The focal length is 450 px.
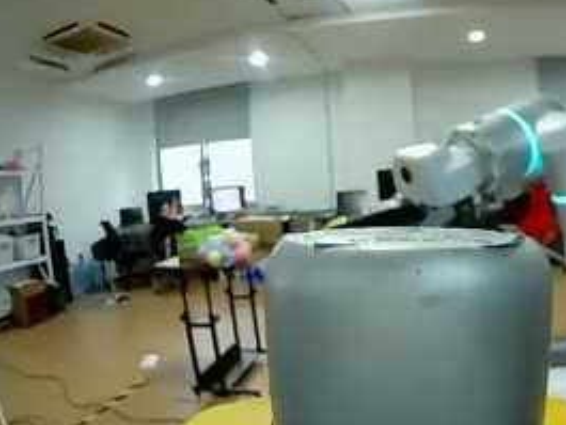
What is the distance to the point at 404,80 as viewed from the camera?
4.75m

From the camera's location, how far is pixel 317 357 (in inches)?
2.75

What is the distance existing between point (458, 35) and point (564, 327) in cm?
301.3

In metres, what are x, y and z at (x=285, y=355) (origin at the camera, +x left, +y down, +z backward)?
(0.000, 0.024, -0.075)

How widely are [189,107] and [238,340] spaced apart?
362.8cm

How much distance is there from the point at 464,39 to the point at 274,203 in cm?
282.9

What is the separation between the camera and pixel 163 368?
278.4 centimetres

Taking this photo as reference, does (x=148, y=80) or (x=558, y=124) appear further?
(x=148, y=80)

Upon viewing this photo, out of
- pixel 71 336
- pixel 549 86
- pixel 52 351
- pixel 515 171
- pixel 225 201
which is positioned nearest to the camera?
pixel 515 171

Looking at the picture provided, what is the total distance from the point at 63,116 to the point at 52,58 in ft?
2.93

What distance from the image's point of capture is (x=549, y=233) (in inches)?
144.22

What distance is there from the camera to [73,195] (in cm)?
503.5

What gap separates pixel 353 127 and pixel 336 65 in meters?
0.75

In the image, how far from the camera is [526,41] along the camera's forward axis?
3.98m

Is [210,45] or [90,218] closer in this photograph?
[210,45]

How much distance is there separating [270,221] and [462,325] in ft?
9.19

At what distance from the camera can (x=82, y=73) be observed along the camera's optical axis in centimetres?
473.4

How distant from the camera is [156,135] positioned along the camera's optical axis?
588.6 centimetres

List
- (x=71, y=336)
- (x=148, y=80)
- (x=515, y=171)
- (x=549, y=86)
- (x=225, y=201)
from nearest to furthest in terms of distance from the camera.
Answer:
(x=515, y=171) < (x=71, y=336) < (x=549, y=86) < (x=148, y=80) < (x=225, y=201)

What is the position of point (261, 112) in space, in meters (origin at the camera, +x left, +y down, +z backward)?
(0.285, -1.180, -5.333)

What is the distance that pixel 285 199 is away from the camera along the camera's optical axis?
5.33 m

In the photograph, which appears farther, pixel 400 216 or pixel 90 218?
pixel 90 218

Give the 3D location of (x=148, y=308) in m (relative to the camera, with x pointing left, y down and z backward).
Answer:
(1.385, 0.933, -4.345)
